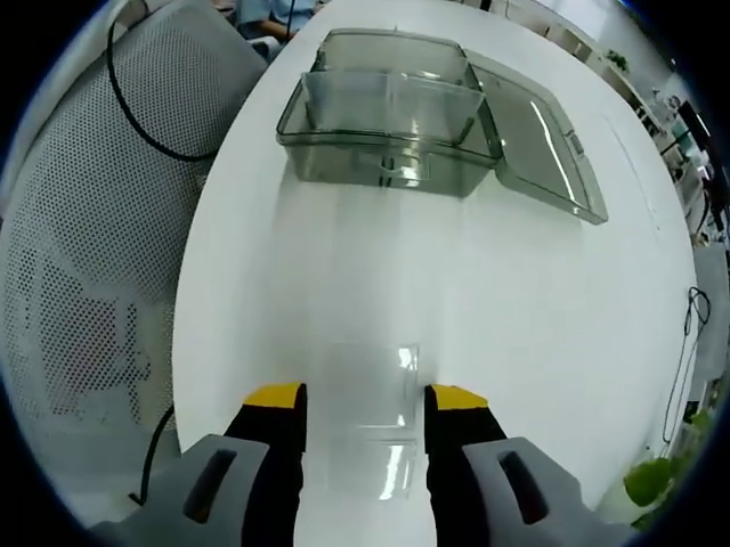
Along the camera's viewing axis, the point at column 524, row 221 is 0.141 m out.
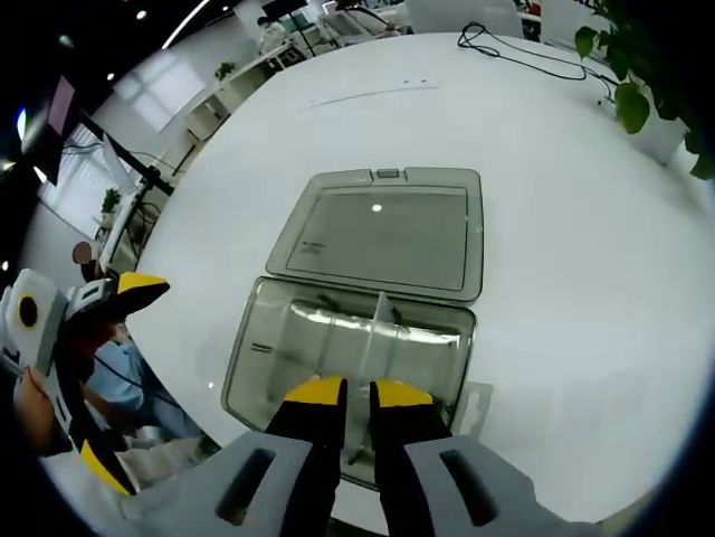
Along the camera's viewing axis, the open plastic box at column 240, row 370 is 0.160 m out.
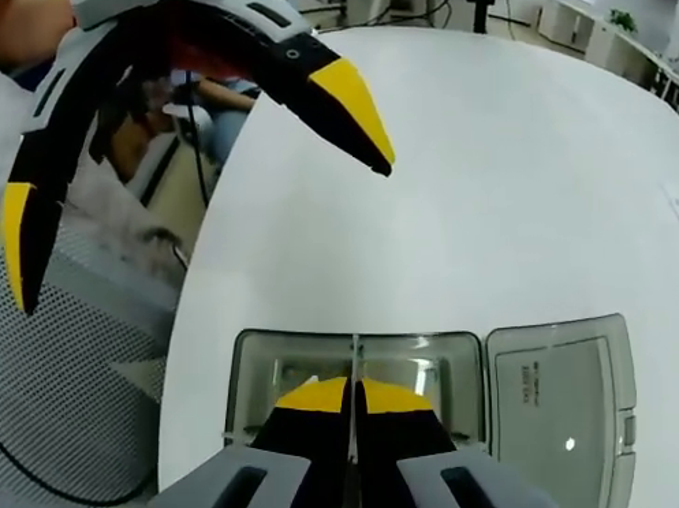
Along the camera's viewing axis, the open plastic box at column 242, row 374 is 0.125 m out.
